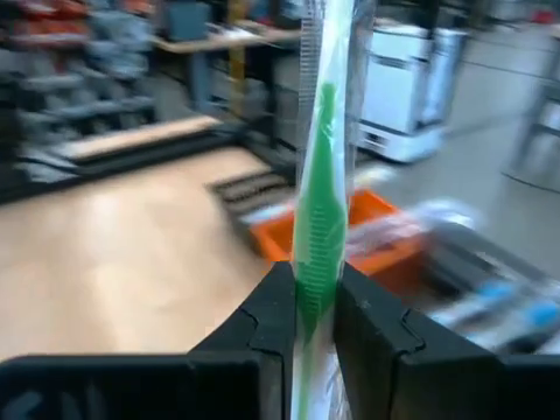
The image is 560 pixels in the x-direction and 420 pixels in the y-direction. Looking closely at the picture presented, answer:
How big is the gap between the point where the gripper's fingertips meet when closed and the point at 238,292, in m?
0.295

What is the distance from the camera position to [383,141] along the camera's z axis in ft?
8.319

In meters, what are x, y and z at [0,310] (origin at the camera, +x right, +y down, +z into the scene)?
(-0.280, 0.101, 0.368)

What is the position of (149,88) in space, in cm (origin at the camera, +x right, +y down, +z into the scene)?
(-73.5, -68.8, 210.6)

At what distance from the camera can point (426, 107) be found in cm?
239.0

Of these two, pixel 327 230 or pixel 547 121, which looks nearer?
pixel 327 230

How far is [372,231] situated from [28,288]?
0.369m

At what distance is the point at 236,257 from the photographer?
1.438ft

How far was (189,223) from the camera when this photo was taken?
49.6 cm

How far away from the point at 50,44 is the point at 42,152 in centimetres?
158.1

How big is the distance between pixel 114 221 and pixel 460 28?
7.900ft

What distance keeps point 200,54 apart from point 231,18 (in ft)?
1.088

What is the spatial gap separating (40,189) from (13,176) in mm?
38

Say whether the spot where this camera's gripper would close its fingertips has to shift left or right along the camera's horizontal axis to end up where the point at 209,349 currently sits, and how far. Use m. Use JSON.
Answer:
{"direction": "left", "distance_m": 0.019}

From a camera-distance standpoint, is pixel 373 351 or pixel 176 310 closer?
pixel 373 351

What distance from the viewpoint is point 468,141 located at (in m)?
2.887

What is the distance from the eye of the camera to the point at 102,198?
54.6 cm

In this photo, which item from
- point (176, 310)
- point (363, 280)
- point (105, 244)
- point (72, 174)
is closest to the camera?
point (363, 280)

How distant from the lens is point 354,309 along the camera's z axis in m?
0.079

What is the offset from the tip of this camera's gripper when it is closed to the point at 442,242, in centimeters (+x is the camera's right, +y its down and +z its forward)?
(14.6, 1.1, 24.9)

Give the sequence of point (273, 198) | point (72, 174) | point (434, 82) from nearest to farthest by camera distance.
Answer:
point (273, 198), point (72, 174), point (434, 82)

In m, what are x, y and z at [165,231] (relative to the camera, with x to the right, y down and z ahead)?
(-0.147, 0.028, 0.479)

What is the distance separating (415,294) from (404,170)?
2234mm

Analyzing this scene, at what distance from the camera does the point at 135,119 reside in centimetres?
215.8

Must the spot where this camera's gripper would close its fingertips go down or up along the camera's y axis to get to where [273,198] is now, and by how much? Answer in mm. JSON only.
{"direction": "up", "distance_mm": 34}

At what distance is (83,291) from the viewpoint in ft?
1.288

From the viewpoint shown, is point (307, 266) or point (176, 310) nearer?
point (307, 266)
